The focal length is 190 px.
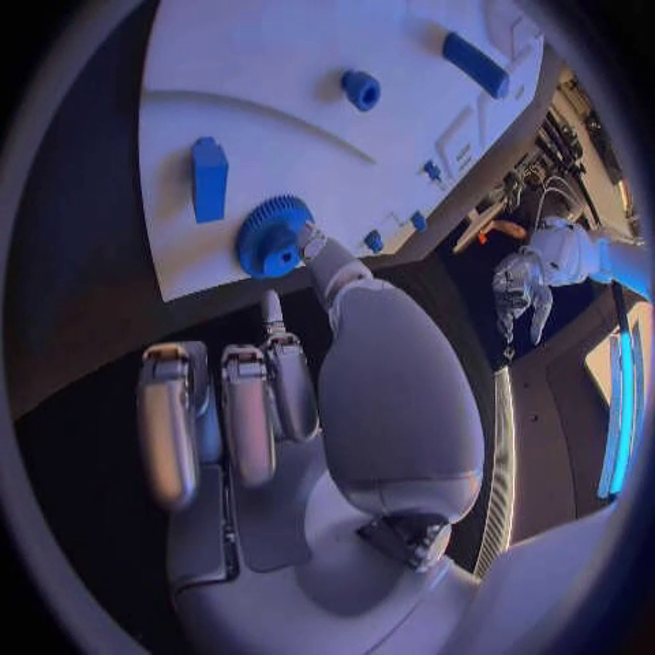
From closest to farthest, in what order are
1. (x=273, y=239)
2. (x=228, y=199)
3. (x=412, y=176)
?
(x=228, y=199) < (x=273, y=239) < (x=412, y=176)

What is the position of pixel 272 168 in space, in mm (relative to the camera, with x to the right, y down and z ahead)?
(-29, -73, 88)

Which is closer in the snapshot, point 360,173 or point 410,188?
point 360,173

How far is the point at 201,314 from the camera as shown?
157 mm

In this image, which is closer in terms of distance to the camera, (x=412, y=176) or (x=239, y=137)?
(x=239, y=137)

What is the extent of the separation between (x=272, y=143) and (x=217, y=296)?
12.0 centimetres

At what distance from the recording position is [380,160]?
125 mm

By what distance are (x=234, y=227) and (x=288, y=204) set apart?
3.8 centimetres

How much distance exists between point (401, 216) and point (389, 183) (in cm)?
9.4

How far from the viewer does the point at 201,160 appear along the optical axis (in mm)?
48

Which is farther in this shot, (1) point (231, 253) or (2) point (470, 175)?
(2) point (470, 175)

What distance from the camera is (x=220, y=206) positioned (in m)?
0.06

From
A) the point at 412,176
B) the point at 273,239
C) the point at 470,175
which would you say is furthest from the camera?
the point at 470,175

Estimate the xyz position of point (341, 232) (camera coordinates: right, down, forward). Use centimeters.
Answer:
(2.1, -8.2, 18.9)

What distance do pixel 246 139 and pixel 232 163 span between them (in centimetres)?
1.2

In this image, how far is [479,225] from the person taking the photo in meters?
1.11

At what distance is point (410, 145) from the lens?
0.400 ft

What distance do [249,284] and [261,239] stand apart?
7.2 centimetres

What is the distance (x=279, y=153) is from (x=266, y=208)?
3.0cm

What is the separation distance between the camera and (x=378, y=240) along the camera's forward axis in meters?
0.22

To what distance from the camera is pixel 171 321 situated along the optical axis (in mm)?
134

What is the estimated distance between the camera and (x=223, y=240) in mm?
108

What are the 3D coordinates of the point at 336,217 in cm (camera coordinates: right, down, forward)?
(1.3, -8.3, 16.2)
